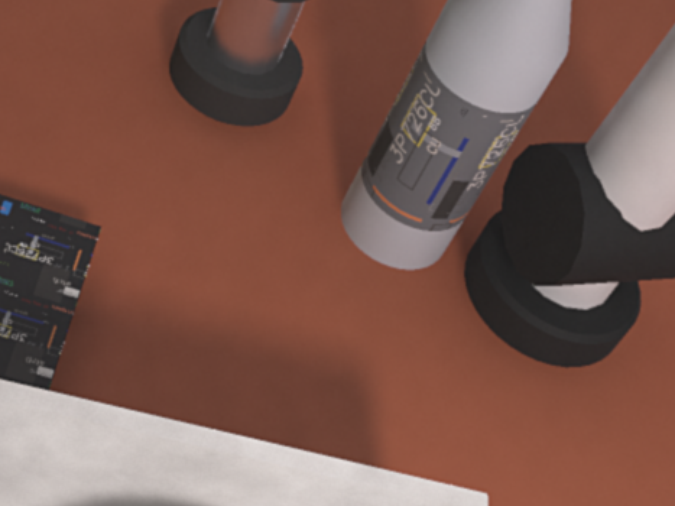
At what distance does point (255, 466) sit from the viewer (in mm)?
667

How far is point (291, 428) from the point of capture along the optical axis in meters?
0.83

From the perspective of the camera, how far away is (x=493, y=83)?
816 millimetres

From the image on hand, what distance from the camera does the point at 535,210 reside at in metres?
0.89

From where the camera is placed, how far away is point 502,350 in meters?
0.92

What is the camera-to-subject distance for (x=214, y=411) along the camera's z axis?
2.688 feet
